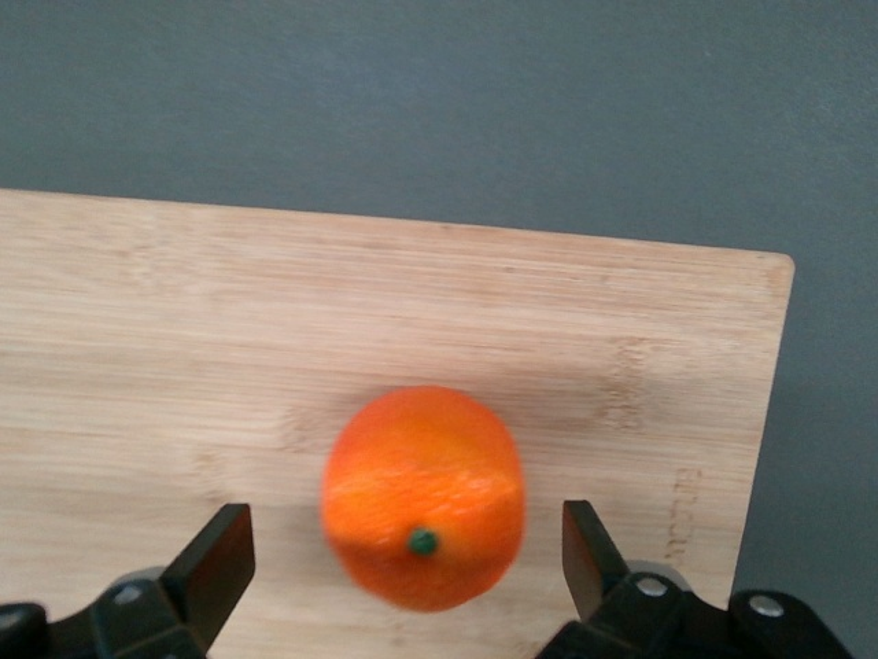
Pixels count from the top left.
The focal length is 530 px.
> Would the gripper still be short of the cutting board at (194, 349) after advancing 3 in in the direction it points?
No.
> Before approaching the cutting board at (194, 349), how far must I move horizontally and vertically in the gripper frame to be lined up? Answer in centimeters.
8.5 cm left, then 5.3 cm up.
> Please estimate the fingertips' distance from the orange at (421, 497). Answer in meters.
Roughly 0.024 m.
